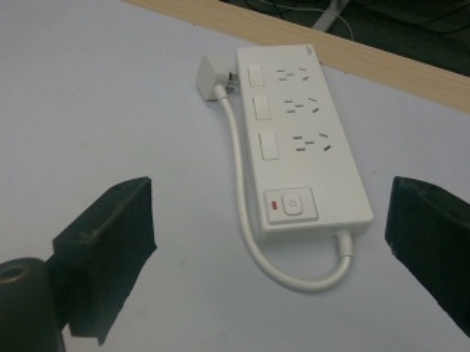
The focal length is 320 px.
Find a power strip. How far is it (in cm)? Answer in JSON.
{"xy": [310, 201], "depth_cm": 24.3}
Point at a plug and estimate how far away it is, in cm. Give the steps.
Position in the image: (213, 75)
Opposite edges: (213, 56), (213, 99)
Size in the image = 99 − 56 = 43 px
Physical size ≈ 4.1 cm
Distance = focal length × physical size ÷ size in the image = 320 × 4.1 ÷ 43 = 30.5 cm
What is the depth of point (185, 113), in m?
0.326
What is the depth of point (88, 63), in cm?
36.6
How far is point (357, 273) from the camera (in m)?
0.240
